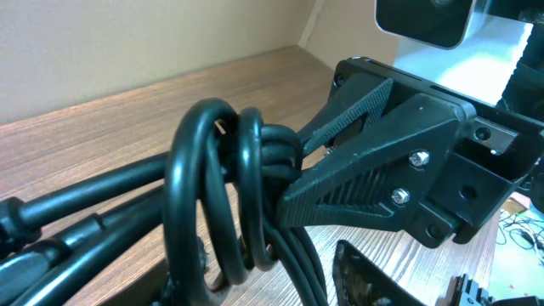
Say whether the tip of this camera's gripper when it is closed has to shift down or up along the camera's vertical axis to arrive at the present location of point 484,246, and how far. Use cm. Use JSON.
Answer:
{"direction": "down", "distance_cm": 17.1}

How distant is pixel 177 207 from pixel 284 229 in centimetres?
5.3

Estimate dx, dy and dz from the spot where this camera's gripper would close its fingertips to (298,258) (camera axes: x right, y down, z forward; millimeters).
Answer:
(12, 10, 19)

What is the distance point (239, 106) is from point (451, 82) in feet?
1.850

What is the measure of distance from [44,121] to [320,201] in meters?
0.562

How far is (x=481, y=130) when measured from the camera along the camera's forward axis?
0.117 m

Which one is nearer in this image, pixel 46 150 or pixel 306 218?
pixel 306 218

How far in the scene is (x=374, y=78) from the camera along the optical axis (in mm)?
131

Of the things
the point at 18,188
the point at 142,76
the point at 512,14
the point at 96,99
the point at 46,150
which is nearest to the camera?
the point at 512,14

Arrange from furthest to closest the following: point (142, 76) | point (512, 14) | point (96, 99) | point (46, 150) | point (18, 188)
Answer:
point (142, 76) > point (96, 99) > point (46, 150) > point (18, 188) > point (512, 14)

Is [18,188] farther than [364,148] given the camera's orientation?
Yes

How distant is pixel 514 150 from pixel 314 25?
0.928m

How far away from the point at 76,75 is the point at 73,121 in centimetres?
8.4

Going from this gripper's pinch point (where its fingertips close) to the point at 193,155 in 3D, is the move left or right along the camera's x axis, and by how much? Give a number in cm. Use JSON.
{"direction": "left", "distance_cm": 1.9}

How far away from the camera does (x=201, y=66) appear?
2.336 ft

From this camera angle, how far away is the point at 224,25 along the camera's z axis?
2.226ft

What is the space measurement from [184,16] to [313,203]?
0.599 m

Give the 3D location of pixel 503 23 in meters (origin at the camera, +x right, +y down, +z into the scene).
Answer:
(0.090, -0.050, 0.105)

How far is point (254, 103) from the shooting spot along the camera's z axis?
68.9cm

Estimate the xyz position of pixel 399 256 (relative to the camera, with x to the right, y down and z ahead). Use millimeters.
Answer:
(239, 193, 516)

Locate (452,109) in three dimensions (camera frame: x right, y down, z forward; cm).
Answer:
(7.1, -1.7, 10.7)

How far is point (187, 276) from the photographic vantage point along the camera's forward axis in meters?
0.070

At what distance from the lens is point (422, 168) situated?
118mm

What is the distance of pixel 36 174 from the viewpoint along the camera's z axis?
1.361 ft

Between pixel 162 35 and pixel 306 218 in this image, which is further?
pixel 162 35

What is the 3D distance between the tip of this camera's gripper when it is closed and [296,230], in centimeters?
2.2

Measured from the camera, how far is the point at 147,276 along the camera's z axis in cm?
6.3
